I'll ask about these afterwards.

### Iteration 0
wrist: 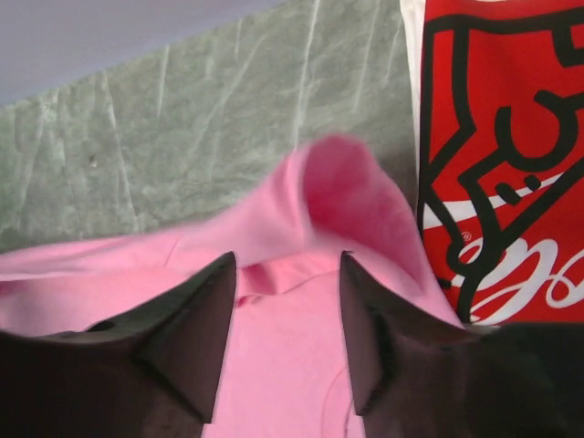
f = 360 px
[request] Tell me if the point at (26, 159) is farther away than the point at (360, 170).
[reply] yes
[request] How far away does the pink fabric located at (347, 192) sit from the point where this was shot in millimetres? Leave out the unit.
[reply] 224
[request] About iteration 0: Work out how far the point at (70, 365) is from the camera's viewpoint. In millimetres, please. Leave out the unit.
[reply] 47

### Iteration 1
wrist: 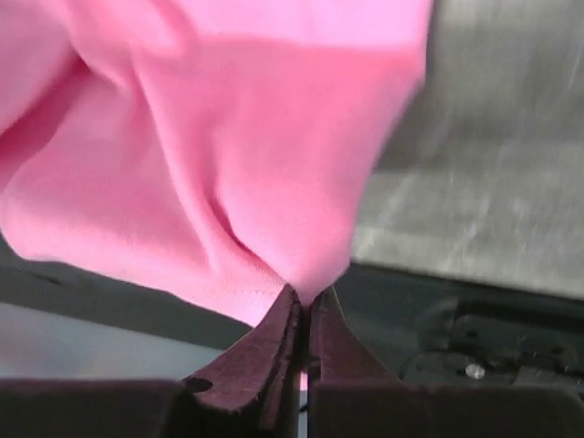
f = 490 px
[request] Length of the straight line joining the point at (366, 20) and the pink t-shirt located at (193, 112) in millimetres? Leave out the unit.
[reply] 69
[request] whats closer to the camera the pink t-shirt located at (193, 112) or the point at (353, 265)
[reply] pink t-shirt located at (193, 112)
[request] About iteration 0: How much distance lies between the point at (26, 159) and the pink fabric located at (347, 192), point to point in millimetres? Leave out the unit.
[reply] 439
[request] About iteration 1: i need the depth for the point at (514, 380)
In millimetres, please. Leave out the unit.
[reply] 248
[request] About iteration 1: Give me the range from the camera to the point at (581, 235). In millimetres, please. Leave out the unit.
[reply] 185
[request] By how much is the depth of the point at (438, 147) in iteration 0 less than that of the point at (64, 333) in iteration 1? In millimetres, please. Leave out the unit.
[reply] 233
